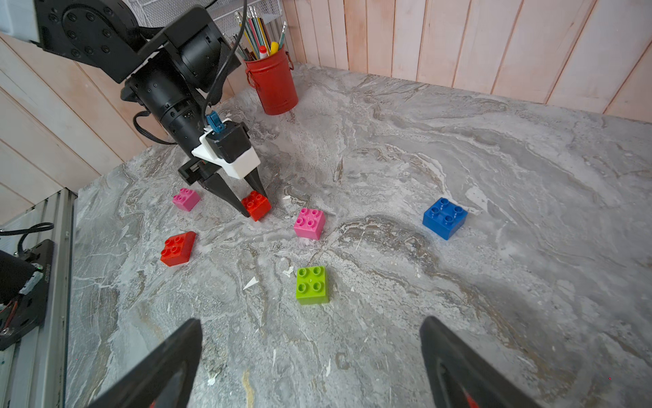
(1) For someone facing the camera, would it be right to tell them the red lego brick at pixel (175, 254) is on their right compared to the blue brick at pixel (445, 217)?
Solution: yes
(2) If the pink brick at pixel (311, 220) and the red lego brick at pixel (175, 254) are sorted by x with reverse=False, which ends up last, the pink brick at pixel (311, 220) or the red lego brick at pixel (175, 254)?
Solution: the pink brick
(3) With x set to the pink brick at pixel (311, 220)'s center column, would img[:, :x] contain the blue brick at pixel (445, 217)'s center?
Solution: no
